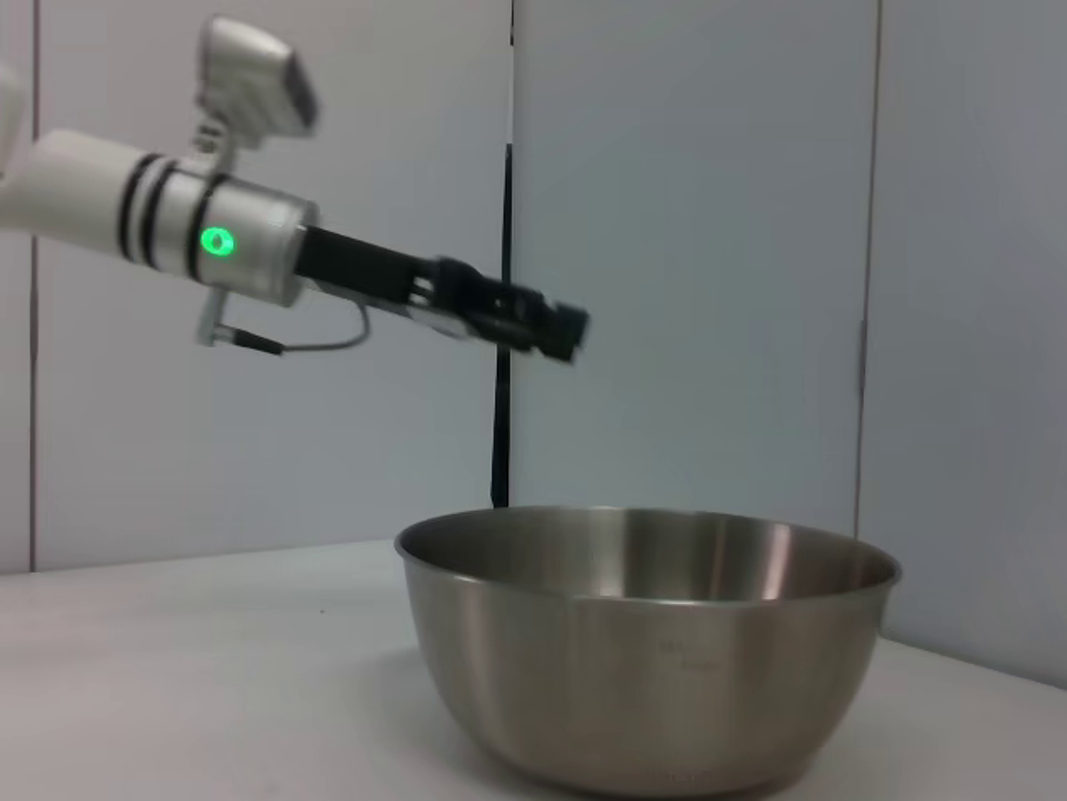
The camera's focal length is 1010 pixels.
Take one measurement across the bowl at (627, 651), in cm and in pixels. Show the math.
Real size ≈ 18.8 cm
Edges: (421, 643), (867, 663)
Apparent size = sqrt((867 - 421)^2 + (663 - 643)^2) = 446 px
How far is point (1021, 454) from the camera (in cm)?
59.7
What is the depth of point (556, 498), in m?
0.970
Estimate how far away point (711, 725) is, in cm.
38.7
